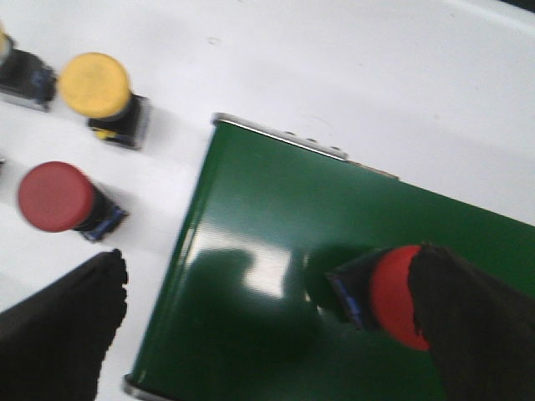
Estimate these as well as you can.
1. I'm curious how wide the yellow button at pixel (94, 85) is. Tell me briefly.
Approximately 38 millimetres.
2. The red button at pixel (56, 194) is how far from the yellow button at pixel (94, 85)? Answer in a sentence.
I get 62 millimetres.
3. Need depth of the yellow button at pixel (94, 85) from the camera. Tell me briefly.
Close to 226 millimetres.
